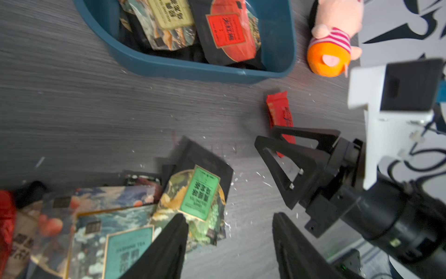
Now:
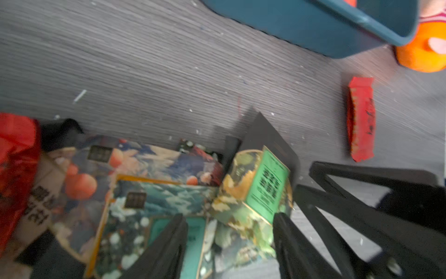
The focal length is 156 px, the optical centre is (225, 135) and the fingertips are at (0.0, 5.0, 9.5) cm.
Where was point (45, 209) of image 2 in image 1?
[26, 248]
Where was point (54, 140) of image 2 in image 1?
[25, 200]
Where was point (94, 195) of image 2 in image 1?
[62, 231]
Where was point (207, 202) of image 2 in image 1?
[150, 216]
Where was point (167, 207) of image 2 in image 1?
[118, 226]
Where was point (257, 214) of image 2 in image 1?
[192, 215]
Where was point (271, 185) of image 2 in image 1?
[202, 192]
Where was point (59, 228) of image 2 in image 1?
[39, 258]
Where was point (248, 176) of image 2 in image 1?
[182, 191]
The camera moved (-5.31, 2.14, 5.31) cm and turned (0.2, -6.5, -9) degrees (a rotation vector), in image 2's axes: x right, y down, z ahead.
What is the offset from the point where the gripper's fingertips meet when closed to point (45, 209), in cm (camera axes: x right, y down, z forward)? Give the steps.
Match in image 1: (26, 248)
Lens distortion: small
Corrected for the turn = (26, 248) rotated by (-0.2, 6.5, 9) degrees = (54, 207)
Shift in x = 54 - 45 = 9 px, too small to triangulate
Estimated depth ≈ 7.8 cm
Right of the camera ≈ -9.0 cm
Down from the camera ≈ 3.5 cm
Offset = (right, down, depth) - fingertips = (-9.0, 3.5, 7.8) - (0.0, 5.0, 9.5) = (-9.0, -1.5, -1.7) cm
If I closed now, would that point be between the fingertips? no
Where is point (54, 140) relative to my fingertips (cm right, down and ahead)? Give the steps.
Match in image 1: (25, 200)
Lens distortion: small, but non-square pixels can throw off triangulation
Estimated depth ≈ 8.7 cm
Right of the camera = (x - centre x) × depth / focal length = (54 - 225) × 8.7 / 156 = -9.5 cm
Down from the camera = (y - centre y) × depth / focal length = (140 - 135) × 8.7 / 156 = 0.3 cm
Offset = (right, down, depth) - fingertips = (-9.5, 0.3, 8.7) - (0.0, 5.0, 9.5) = (-9.5, -4.7, -0.8) cm
If I closed now, would that point be between the fingertips? no
